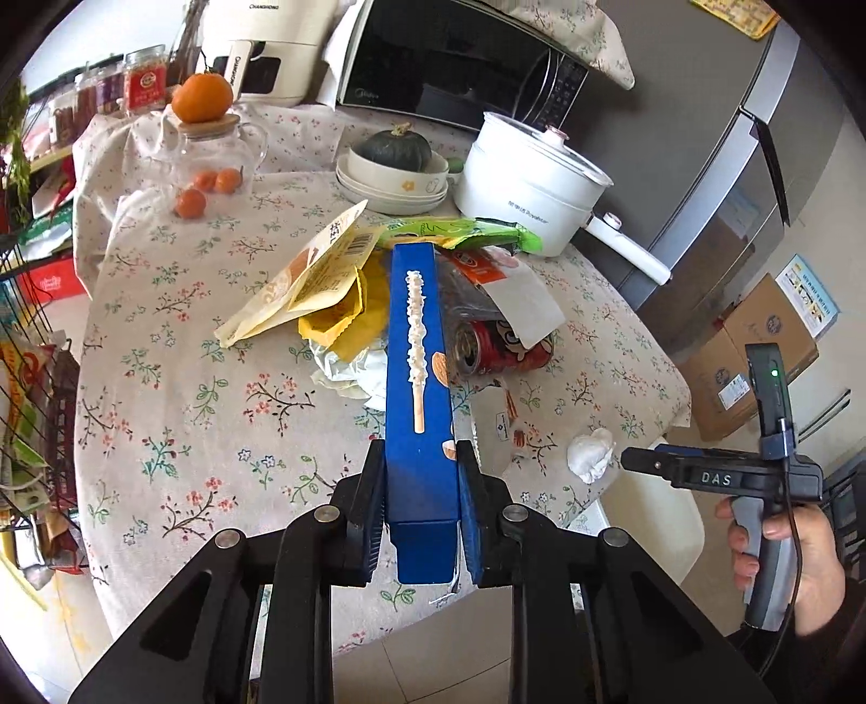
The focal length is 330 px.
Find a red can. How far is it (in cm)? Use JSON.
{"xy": [488, 345], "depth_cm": 28.5}
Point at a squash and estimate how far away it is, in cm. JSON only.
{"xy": [404, 150], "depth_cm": 40.1}
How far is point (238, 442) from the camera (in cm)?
21.1
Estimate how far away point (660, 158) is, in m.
0.494
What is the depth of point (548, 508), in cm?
25.6
